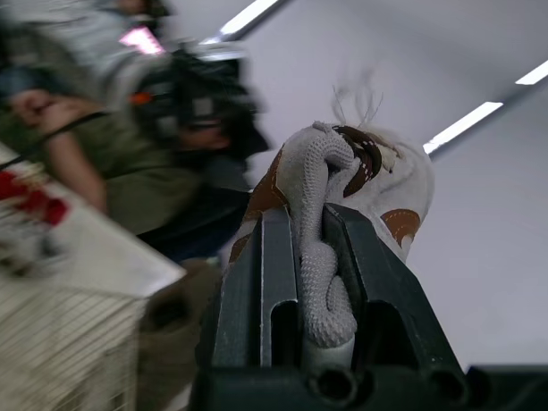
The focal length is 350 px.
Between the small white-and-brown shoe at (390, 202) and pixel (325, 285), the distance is 6.3 cm.
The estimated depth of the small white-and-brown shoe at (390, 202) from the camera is 12.2 cm.
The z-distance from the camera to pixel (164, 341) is 31.2 cm.
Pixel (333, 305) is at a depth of 6.7 cm.
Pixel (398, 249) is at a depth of 11.7 cm.
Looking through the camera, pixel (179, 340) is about 31.3 cm away.
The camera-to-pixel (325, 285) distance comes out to 7.0 cm.
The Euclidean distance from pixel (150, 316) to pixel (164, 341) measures 2.7 cm.
